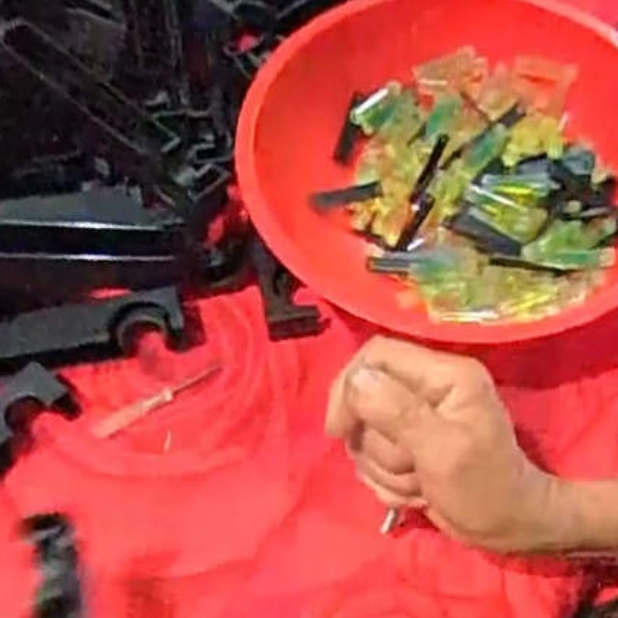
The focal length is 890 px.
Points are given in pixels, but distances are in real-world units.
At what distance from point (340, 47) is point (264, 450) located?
0.826 feet

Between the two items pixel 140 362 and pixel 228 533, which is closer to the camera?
pixel 228 533

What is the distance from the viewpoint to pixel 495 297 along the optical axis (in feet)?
1.650

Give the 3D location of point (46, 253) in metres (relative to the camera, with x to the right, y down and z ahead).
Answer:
(-0.136, -0.027, 0.492)

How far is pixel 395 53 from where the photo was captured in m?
0.576

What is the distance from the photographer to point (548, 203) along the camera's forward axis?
0.533m

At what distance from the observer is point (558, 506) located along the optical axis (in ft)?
1.251

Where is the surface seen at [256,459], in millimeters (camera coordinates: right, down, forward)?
(-28, 81, 478)

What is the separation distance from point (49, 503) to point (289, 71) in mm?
279

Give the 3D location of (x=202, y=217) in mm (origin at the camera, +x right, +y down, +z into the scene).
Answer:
(-60, -51, 530)

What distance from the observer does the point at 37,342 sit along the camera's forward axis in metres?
0.517

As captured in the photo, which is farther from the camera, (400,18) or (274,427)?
(400,18)

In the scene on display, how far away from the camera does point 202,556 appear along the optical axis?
1.490ft

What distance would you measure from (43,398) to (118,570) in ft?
0.341

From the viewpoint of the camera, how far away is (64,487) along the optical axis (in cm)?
47.6

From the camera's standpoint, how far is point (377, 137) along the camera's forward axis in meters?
0.589

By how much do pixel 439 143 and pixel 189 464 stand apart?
0.252m

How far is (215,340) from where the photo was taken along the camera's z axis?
527 millimetres

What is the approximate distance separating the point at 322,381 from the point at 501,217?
0.145 meters

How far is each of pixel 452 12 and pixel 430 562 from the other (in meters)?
0.333
